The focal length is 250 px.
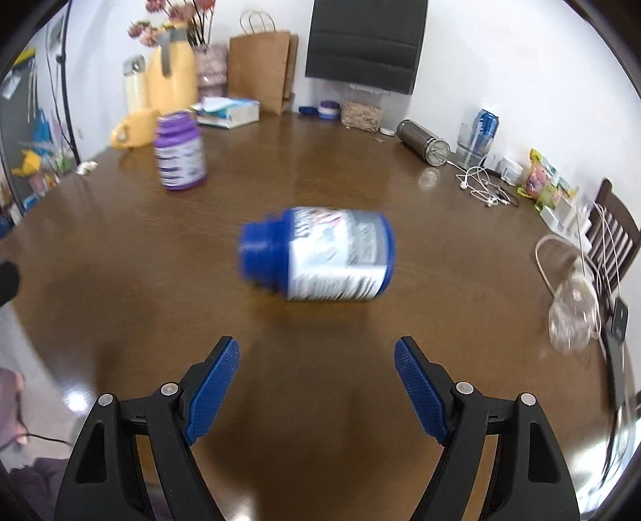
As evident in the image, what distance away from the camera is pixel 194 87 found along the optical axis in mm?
439

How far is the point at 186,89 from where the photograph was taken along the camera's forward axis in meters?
0.418

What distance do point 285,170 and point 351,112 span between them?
0.332m

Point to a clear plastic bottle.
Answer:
[573, 317]

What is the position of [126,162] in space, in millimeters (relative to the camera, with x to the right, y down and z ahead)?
(-373, -213, 339)

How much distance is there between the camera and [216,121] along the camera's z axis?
1.485 ft

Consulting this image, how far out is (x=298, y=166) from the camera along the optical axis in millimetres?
339

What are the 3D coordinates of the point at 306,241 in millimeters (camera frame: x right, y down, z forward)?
(-6, -18, 144)

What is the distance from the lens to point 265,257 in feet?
0.488

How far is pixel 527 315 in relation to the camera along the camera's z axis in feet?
0.652

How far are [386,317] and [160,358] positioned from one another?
17.2 cm

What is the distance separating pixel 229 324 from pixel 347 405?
97 millimetres

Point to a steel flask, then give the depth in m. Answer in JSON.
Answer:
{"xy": [425, 142], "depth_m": 0.410}

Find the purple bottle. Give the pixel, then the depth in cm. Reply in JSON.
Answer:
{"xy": [180, 154], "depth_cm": 23.6}

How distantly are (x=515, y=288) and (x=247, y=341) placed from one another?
294mm

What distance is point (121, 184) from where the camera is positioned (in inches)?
11.11

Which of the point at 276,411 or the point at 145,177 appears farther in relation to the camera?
the point at 145,177

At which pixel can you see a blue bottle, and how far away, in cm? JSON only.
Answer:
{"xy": [321, 255], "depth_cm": 14.5}

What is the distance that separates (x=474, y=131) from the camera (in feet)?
1.396

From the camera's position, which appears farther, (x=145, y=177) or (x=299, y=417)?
(x=145, y=177)

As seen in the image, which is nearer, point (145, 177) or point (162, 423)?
point (162, 423)

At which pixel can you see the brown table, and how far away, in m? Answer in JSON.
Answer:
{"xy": [421, 249], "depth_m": 0.245}
